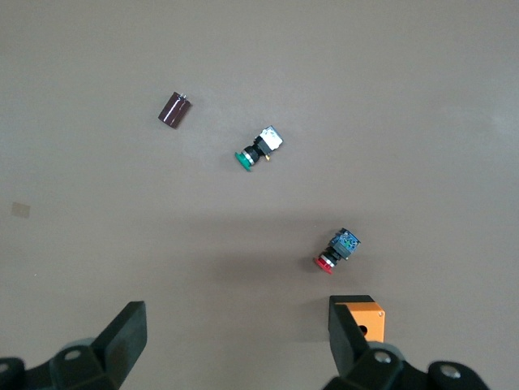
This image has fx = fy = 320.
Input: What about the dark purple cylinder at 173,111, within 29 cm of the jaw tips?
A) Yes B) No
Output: B) No
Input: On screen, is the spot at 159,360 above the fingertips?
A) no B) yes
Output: A) no
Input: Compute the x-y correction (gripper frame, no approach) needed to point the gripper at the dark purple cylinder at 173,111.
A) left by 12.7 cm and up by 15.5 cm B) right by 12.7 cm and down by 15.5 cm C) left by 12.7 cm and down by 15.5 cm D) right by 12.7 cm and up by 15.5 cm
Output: A) left by 12.7 cm and up by 15.5 cm
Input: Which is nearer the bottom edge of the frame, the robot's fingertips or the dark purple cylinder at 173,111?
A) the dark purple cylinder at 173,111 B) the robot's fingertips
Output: B) the robot's fingertips
